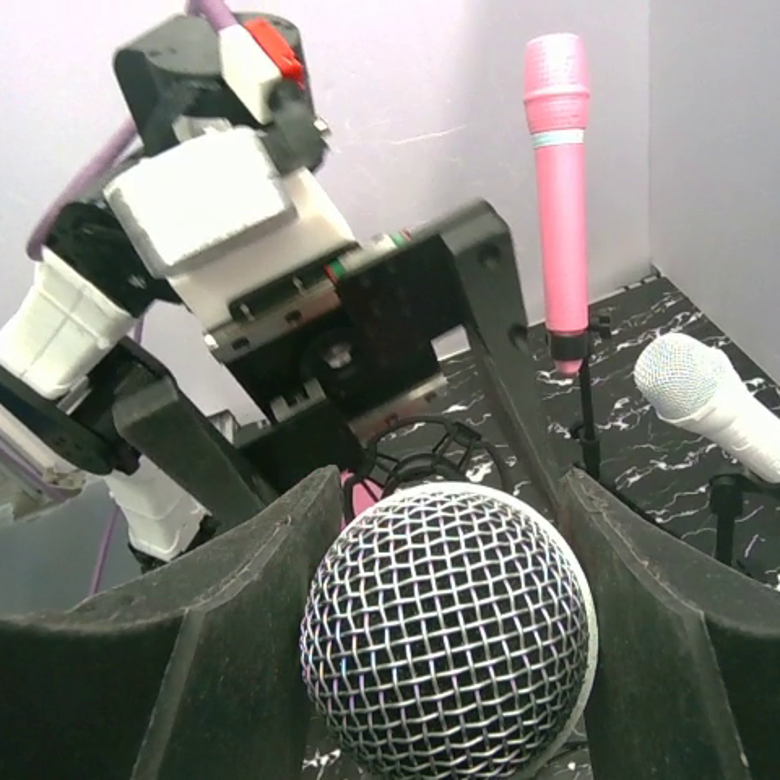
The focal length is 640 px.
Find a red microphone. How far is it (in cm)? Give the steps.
Position in the image: (556, 57)
Edges: (556, 34), (556, 368)
Span in the image = 368 - 34 = 334 px
True span: about 22.9 cm
Depth = focal length * true span / span in the image = 640 * 22.9 / 334 = 43.9 cm
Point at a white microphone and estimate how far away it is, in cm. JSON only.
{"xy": [686, 377], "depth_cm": 34.3}
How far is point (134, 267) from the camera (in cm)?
30.4
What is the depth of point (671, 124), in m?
0.88
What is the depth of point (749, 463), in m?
0.39
